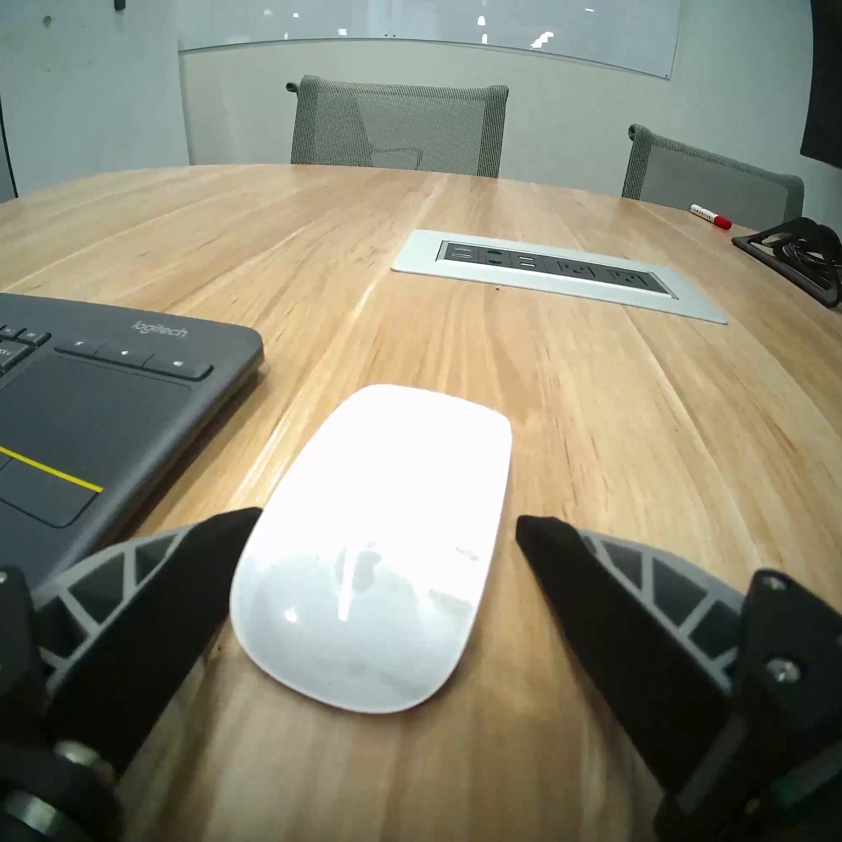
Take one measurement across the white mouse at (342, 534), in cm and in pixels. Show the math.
Actual size ≈ 5.6 cm
Edge pixels: (264, 508), (484, 581)
Size in the image = √((484 - 264)² + (581 - 508)²) = 232 px
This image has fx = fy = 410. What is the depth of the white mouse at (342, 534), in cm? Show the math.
Distance = focal length · actual size / size in the image = 410 · 5.6 / 232 = 9.9 cm
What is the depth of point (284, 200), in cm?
48.3
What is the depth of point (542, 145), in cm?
208.9
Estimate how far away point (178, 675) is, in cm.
7.6
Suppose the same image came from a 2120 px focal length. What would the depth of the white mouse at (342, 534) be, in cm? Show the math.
Distance = focal length · actual size / size in the image = 2120 · 5.6 / 232 = 51.2 cm
